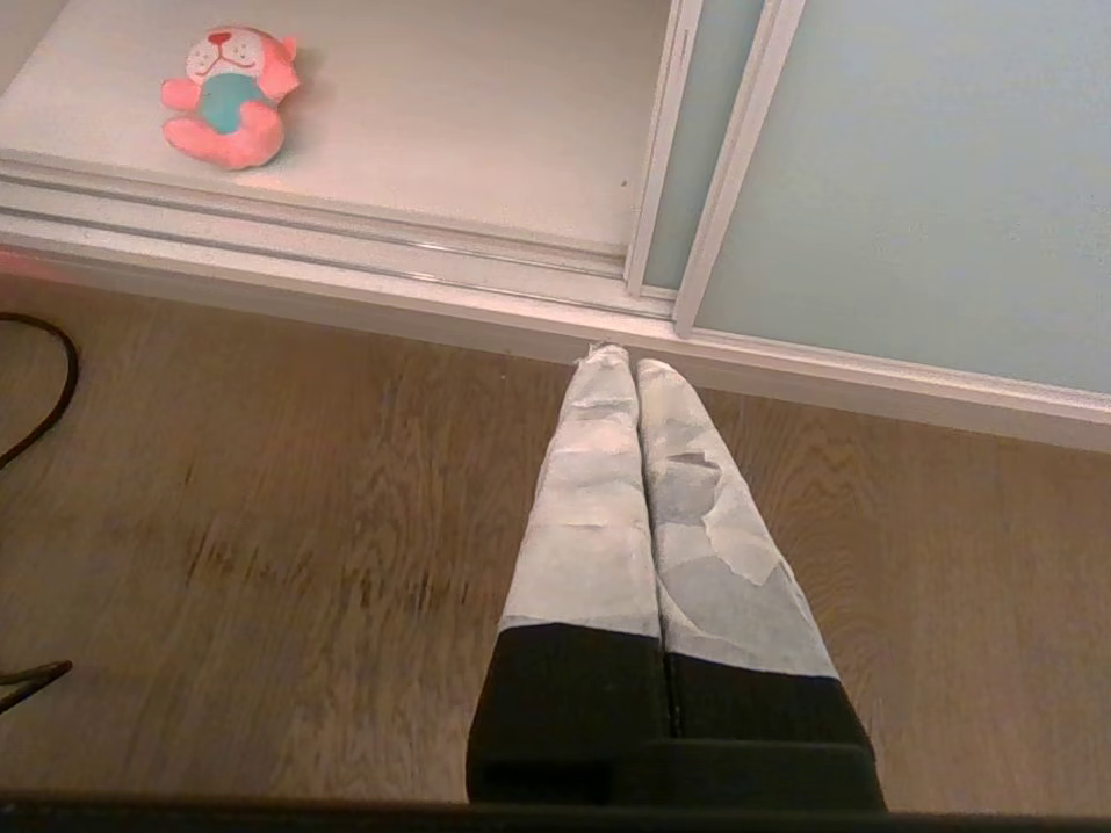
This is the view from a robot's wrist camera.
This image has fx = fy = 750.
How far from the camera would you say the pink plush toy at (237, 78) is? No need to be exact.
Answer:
approx. 748 mm
